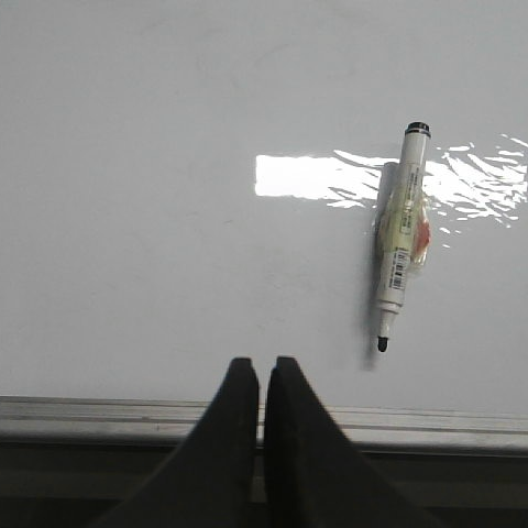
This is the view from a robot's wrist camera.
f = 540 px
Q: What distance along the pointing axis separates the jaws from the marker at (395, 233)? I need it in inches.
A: 8.2
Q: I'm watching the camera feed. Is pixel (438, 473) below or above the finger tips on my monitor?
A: Below.
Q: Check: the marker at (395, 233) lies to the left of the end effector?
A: No.
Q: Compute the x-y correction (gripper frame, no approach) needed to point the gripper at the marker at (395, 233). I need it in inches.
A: 3.2 to the right, 1.5 down
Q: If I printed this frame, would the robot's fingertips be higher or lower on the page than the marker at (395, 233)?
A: Lower.
